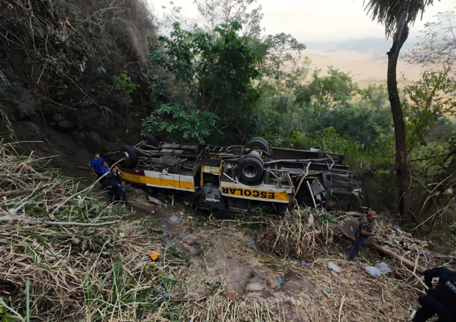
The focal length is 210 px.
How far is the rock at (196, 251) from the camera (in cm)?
409.8
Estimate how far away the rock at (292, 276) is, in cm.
337.2
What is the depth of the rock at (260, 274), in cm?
340.2
